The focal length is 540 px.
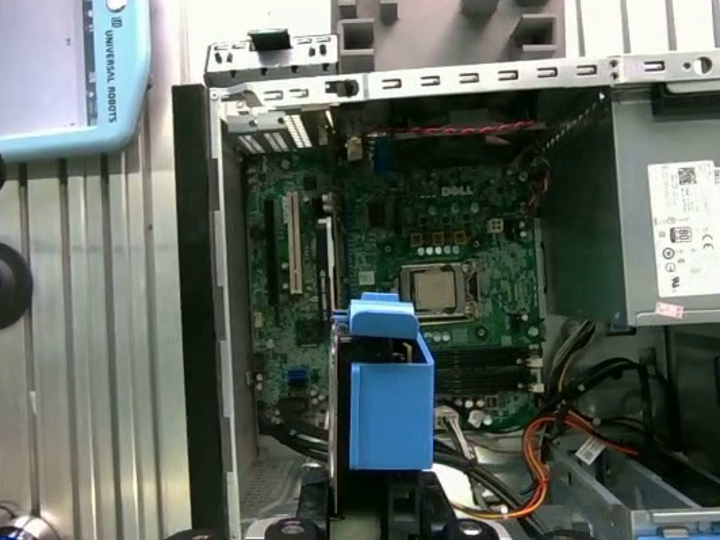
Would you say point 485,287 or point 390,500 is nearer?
point 390,500

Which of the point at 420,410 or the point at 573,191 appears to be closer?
the point at 420,410

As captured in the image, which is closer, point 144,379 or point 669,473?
point 669,473

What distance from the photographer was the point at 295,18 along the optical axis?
0.49 metres

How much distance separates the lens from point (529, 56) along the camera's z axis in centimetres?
44.3

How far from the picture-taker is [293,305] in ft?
1.49

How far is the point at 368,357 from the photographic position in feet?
0.44

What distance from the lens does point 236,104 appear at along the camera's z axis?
0.35m

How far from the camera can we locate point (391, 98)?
30.6cm

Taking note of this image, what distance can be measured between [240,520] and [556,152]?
34.5 centimetres

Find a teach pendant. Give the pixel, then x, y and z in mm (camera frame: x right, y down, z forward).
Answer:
(33,50), at (-290, -194, 462)

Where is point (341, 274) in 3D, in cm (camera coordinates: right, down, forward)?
(-1.4, 0.3, 41.1)

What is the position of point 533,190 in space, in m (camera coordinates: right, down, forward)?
(0.147, -0.068, 0.458)

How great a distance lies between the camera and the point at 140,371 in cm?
47.7

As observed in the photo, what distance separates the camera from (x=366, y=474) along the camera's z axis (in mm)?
131

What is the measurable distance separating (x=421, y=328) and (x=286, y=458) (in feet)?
0.53

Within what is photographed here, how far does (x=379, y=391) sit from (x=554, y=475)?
35.1 cm

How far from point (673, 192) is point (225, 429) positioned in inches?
11.55
